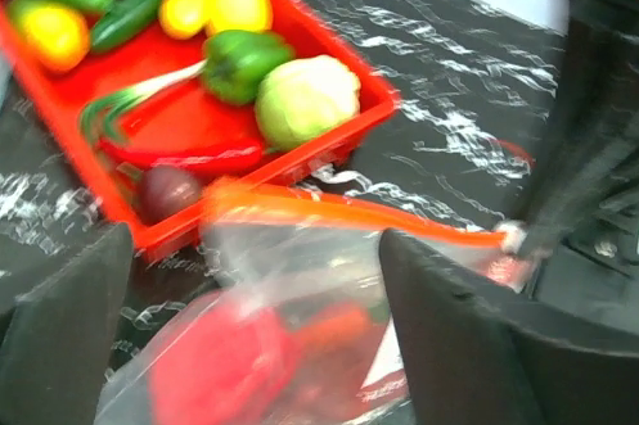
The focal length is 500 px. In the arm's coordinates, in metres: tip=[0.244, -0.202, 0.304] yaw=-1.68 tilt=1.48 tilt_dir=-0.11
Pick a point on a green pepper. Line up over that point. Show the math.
Green pepper: at (241, 57)
Going straight down, the gripper lands at: (221, 416)
Gap right in the image: about -0.002 m
Gap up in the image: about 0.319 m
Image right, in the arm's axes = (cos(yaw), sin(yaw)) = (cos(-1.68), sin(-1.68)) = (-0.109, -0.994)
Image up, in the arm's axes = (-sin(yaw), cos(yaw)) = (0.994, -0.109)
Move = gap right * image right + gap up * image up = -0.002 * (-0.109, -0.994) + 0.319 * (0.994, -0.109) = (0.317, -0.033) m
Goal = tip + move = (0.244, -0.202) + (0.317, -0.033) = (0.561, -0.235) m
Distance to move = sqrt(0.317^2 + (-0.033)^2) = 0.319 m
Lined up before the move (within 0.02 m)? 0.319 >= 0.02, so no
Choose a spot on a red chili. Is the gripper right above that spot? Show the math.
Red chili: at (224, 159)
Going straight down, the gripper lands at: (221, 416)
Gap right in the image: about -0.011 m
Gap up in the image: about 0.219 m
Image right, in the arm's axes = (cos(yaw), sin(yaw)) = (cos(-1.68), sin(-1.68)) = (-0.109, -0.994)
Image up, in the arm's axes = (-sin(yaw), cos(yaw)) = (0.994, -0.109)
Move = gap right * image right + gap up * image up = -0.011 * (-0.109, -0.994) + 0.219 * (0.994, -0.109) = (0.219, -0.013) m
Goal = tip + move = (0.244, -0.202) + (0.219, -0.013) = (0.463, -0.215) m
Distance to move = sqrt(0.219^2 + (-0.013)^2) = 0.219 m
Lined up (within 0.02 m)? 0.219 >= 0.02, so no
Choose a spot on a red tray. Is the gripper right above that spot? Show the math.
Red tray: at (196, 121)
Going straight down, the gripper lands at: (221, 416)
Gap right in the image: about -0.044 m
Gap up in the image: about 0.292 m
Image right, in the arm's axes = (cos(yaw), sin(yaw)) = (cos(-1.68), sin(-1.68)) = (-0.109, -0.994)
Image up, in the arm's axes = (-sin(yaw), cos(yaw)) = (0.994, -0.109)
Move = gap right * image right + gap up * image up = -0.044 * (-0.109, -0.994) + 0.292 * (0.994, -0.109) = (0.295, 0.012) m
Goal = tip + move = (0.244, -0.202) + (0.295, 0.012) = (0.539, -0.190) m
Distance to move = sqrt(0.295^2 + 0.012^2) = 0.295 m
Lined up (within 0.02 m)? 0.295 >= 0.02, so no
